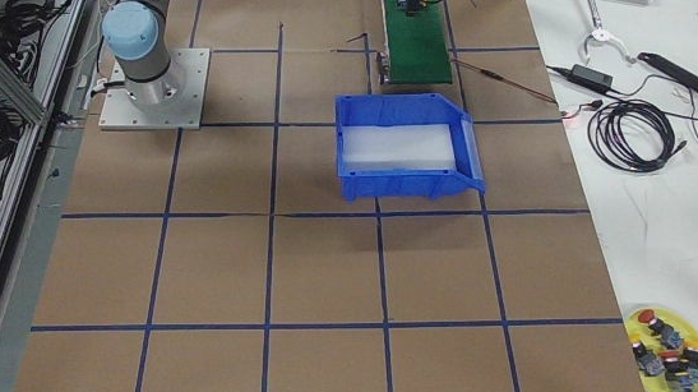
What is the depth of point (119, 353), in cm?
92.5
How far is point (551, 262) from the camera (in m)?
1.002
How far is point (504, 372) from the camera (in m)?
0.897
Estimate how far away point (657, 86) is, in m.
1.319
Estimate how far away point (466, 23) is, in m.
1.345
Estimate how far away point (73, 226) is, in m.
1.055
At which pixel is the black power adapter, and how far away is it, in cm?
(585, 74), 132.7 cm
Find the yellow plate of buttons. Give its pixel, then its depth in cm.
(674, 361), 95.1 cm
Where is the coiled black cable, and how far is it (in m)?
(605, 130), 1.245 m
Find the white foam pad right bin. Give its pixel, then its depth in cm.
(366, 147), 111.4 cm
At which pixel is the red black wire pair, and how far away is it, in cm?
(494, 77), 124.6 cm
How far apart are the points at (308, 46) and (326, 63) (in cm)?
7.6
